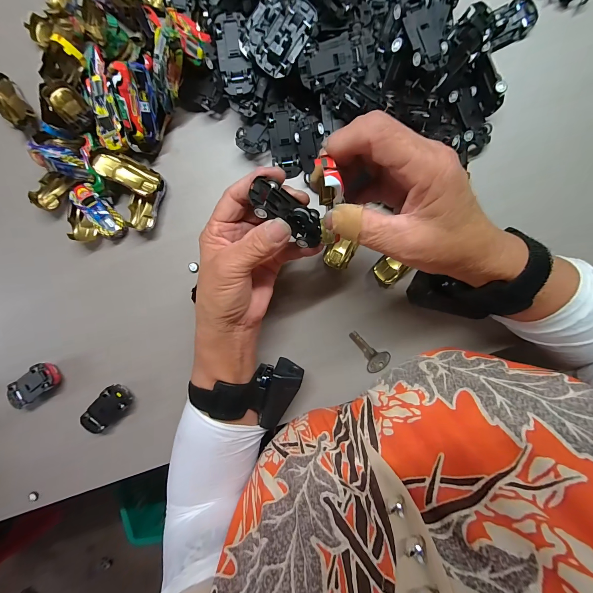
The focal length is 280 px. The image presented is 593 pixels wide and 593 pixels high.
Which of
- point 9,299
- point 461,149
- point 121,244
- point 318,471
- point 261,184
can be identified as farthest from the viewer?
point 9,299

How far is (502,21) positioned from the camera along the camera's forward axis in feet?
0.846

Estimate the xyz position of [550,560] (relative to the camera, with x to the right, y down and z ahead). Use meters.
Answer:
(0.113, 0.117, 0.125)

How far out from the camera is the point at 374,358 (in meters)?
0.307

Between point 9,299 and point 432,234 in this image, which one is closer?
point 432,234

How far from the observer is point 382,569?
6.03 inches

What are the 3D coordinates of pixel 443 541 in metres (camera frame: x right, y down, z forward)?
(0.079, 0.132, 0.151)

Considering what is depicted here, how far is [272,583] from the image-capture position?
6.90 inches

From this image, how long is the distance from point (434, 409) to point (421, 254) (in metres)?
0.114

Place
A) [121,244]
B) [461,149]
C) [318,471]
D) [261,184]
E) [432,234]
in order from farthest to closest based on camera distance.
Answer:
1. [121,244]
2. [461,149]
3. [318,471]
4. [261,184]
5. [432,234]

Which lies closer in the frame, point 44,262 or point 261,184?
point 261,184

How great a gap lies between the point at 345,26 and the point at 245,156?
14.3 cm

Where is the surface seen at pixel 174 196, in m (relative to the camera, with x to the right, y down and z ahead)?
(-0.133, -0.108, 0.307)

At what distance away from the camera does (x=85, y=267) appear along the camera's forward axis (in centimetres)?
32.6

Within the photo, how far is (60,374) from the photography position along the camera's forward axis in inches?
12.95

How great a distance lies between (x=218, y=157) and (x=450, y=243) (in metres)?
0.250

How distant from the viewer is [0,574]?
1.266 metres

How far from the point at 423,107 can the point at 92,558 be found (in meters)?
1.848

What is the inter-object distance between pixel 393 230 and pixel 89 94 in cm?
31.0

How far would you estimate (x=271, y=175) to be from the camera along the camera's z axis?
0.201 meters

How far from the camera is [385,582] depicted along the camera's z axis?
0.148 meters

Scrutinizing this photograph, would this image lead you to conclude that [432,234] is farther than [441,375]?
No

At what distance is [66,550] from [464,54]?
1.879 m
